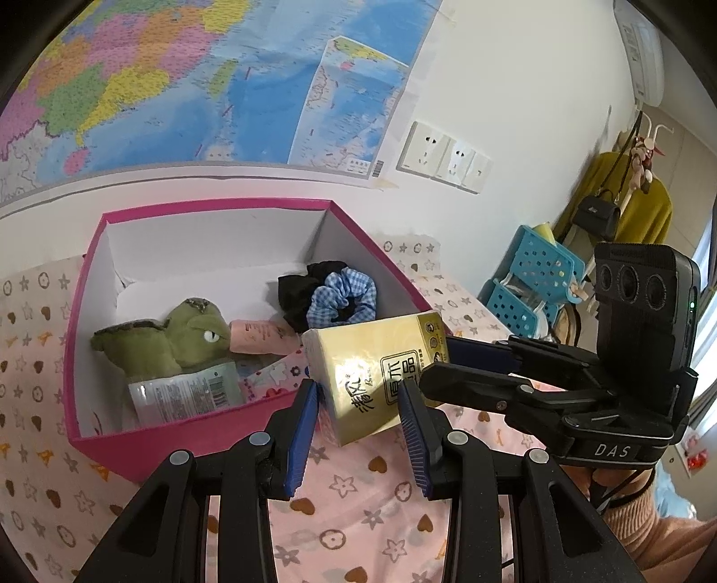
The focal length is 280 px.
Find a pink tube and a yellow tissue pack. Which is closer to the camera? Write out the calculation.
Pink tube: pixel (262, 336), depth ≈ 26.1 cm
Yellow tissue pack: pixel (373, 374), depth ≈ 12.0 cm
Compare the depths: 12.0 < 26.1
Answer: yellow tissue pack
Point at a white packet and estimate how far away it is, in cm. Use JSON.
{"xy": [187, 395], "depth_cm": 17.3}
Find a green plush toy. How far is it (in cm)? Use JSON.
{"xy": [170, 341], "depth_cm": 18.5}
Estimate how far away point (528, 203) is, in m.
0.670
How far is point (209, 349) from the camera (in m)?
0.206
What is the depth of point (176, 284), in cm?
28.9
